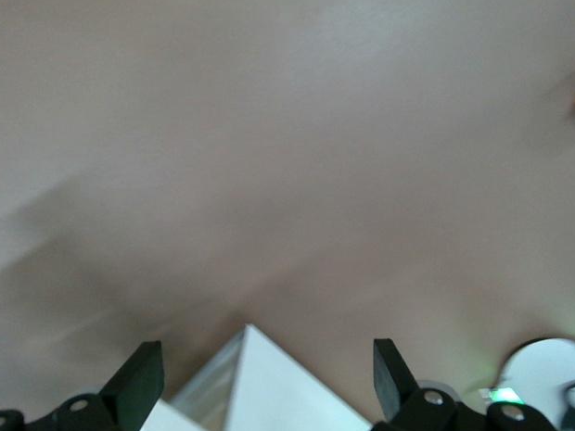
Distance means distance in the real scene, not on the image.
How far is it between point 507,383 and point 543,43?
1.732 ft

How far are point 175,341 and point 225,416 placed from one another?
0.706 ft

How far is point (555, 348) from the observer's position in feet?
1.889

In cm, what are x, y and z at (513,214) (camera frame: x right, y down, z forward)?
(34.4, -0.1, 53.8)

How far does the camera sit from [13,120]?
49.4 cm

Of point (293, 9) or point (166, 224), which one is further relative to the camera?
point (166, 224)

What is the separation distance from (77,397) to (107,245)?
479 millimetres

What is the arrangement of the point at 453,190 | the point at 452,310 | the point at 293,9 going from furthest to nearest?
1. the point at 452,310
2. the point at 453,190
3. the point at 293,9

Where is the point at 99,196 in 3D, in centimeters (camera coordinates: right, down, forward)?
(-27.4, -2.7, 52.3)

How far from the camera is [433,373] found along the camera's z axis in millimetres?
609

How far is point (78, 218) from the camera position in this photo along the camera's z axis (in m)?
0.531

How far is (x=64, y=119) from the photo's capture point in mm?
494

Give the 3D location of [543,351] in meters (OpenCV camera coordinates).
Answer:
(0.418, 0.222, 0.575)

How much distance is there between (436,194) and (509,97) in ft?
0.541

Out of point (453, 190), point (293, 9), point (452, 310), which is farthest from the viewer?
point (452, 310)

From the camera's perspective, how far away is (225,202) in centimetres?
52.8

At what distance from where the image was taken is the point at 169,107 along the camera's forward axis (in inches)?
19.43

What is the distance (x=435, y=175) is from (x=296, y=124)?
216 millimetres

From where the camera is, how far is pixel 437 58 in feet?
1.578

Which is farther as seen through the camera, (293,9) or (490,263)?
(490,263)

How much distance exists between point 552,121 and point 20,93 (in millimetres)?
740

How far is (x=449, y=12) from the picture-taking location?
0.466 meters

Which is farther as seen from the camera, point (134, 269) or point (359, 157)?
point (134, 269)
